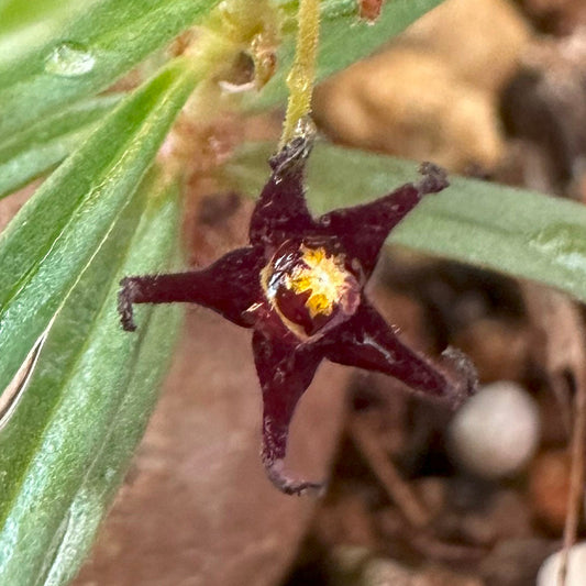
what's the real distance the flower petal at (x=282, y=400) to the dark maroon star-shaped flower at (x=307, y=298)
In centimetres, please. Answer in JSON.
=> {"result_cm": 0.4}
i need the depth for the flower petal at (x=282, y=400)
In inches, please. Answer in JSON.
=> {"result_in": 2.2}
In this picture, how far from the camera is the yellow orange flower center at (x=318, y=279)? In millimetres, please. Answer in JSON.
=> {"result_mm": 57}
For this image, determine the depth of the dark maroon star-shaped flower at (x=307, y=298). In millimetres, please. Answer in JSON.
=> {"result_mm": 57}
